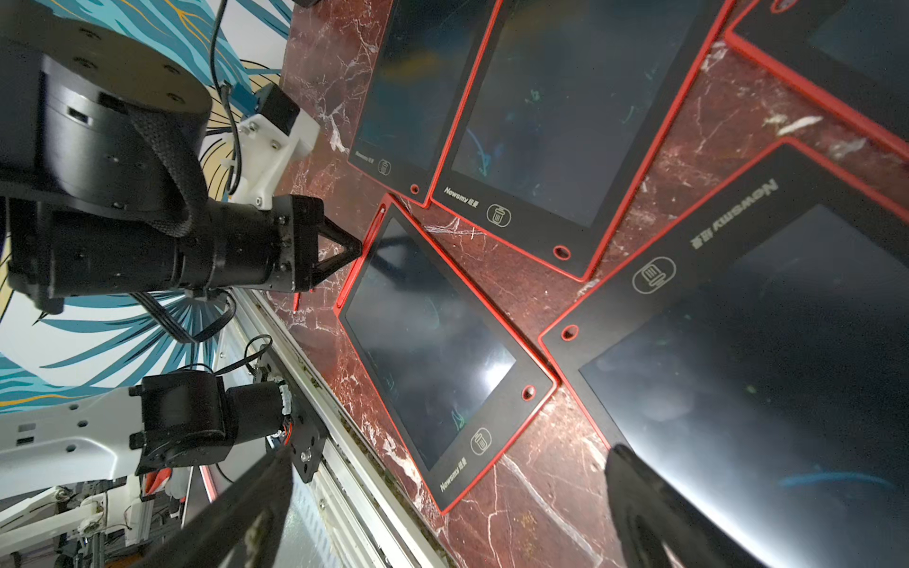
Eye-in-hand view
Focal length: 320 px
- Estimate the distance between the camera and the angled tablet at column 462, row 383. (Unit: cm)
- approx. 24.0 cm
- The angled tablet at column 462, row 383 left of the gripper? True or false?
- false
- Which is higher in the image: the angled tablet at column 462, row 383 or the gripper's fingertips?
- the angled tablet at column 462, row 383
